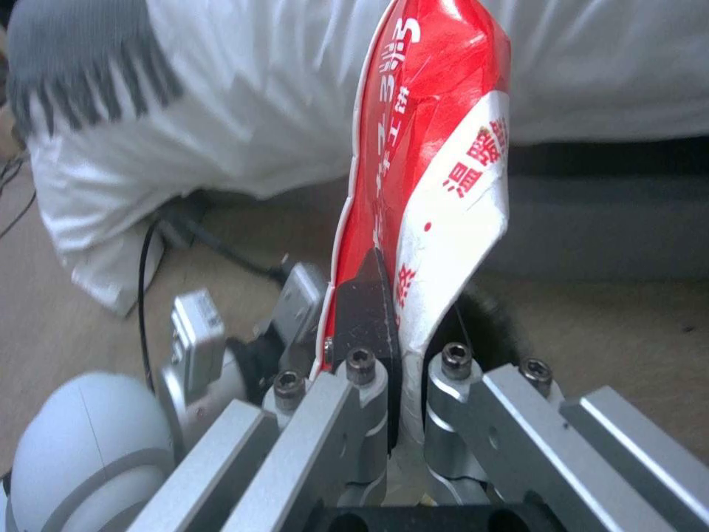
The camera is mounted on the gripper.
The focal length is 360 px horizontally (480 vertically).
(1) how far away is the surface at (645, 404) from the camera in this shot
1. 23.6 centimeters
2. 47.4 centimeters
3. 11.7 centimeters
4. 5.8 centimeters
Solution: 2
(2) how far away is the surface at (663, 413) from the camera in this shot
1. 253.4 centimeters
2. 46.4 centimeters
3. 81.7 centimeters
4. 143.8 centimeters
Solution: 2
(3) how far away is the surface at (523, 126) from the camera in this shot
1. 17.2 centimeters
2. 34.9 centimeters
3. 8.5 centimeters
Solution: 2
(4) I want to know how far the surface at (523, 126) is from the surface at (645, 404).
1. 58.9 centimeters
2. 35.2 centimeters
3. 98.8 centimeters
Solution: 2
